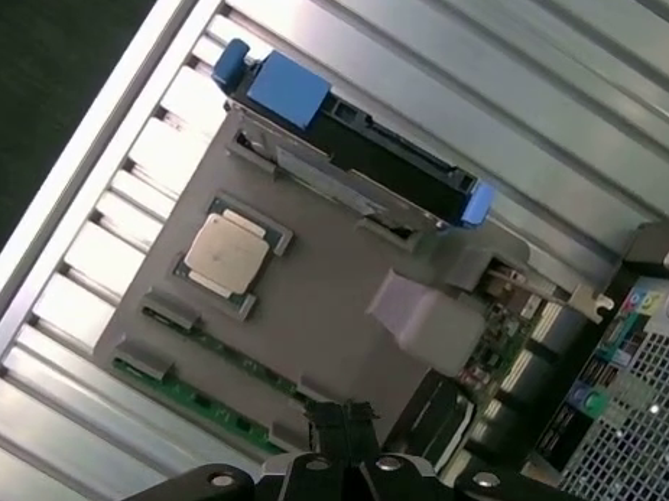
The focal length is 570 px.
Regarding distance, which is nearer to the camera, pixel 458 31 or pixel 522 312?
pixel 522 312

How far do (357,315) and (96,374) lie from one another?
0.177 meters

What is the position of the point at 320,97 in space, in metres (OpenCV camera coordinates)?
(-0.006, -0.058, 0.215)

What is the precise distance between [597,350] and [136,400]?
30.2 centimetres

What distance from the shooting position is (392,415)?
1.223 feet

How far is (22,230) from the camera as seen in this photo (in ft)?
1.193

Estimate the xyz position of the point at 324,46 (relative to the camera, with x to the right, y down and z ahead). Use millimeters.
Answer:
(-7, -134, 373)

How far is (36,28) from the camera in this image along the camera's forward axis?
3.846ft

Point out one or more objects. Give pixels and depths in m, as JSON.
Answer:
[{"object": "ram stick", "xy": [201, 399], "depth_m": 0.358}]

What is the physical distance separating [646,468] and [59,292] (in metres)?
0.352

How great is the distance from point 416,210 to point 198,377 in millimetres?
209

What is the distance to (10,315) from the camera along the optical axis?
0.365 meters

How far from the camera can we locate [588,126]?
38.6cm

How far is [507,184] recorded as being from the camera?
384 millimetres

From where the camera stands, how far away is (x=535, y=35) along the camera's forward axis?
1.254 ft

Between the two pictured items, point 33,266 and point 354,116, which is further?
point 33,266

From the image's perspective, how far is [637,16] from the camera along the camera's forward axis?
0.386 meters

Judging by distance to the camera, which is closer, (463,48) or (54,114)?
(463,48)
